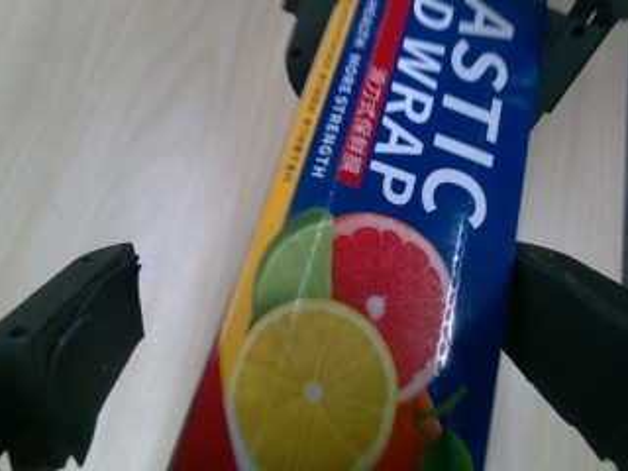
distant one of point 36,18, point 572,108: Point 572,108.
direct distance point 530,146–point 36,18: 274 millimetres.
depth reading for point 517,391: 207 millimetres.
point 344,236 depth value: 82 millimetres.
camera-to-point 173,244 distance: 191 millimetres.
lens-to-point 16,383 distance: 57 millimetres.
distance point 344,236 to point 572,108: 241 millimetres.
